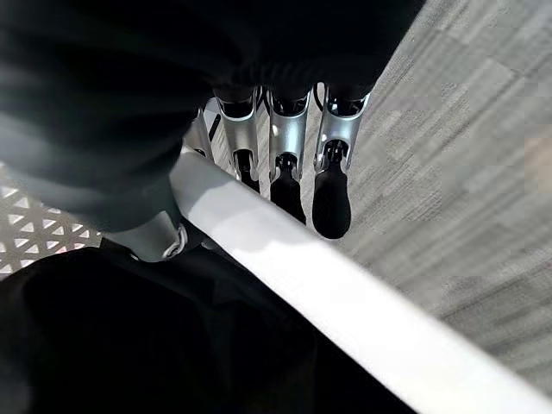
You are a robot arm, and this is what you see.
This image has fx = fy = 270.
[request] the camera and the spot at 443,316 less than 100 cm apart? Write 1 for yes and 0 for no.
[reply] 1
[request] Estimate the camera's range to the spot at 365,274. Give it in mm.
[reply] 84 mm
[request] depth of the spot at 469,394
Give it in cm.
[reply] 7.0 cm
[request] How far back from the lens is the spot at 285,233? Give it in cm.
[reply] 9.3 cm
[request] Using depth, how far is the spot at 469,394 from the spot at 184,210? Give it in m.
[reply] 0.101 m
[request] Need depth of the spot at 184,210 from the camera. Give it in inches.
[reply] 4.0 in
